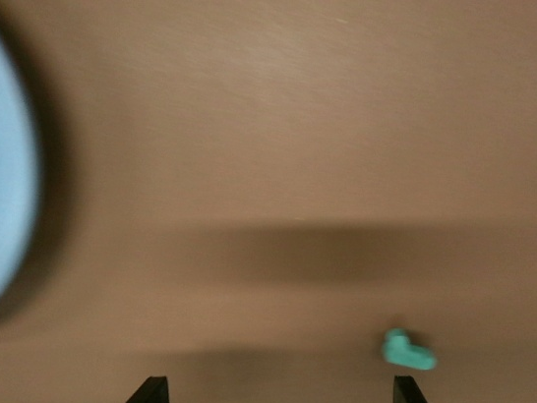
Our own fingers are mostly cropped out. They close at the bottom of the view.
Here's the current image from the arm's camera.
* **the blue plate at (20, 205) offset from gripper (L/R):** left by 11.1 cm
